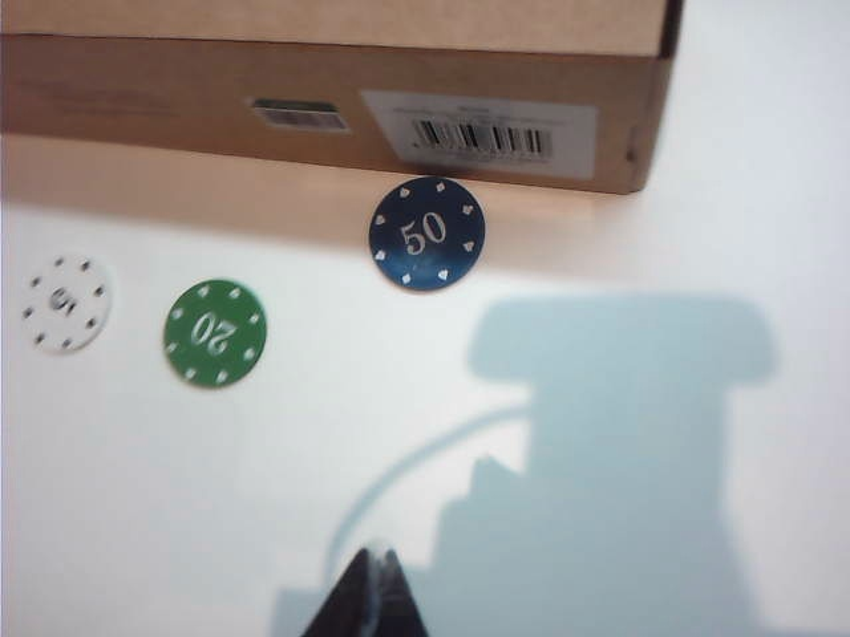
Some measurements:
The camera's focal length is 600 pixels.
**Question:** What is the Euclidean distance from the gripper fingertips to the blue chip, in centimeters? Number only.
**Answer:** 12.0

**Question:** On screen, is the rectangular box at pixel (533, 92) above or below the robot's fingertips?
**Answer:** above

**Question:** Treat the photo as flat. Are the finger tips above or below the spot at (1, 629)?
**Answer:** above

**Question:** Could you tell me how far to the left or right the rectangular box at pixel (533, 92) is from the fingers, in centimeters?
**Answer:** 3.0 to the right

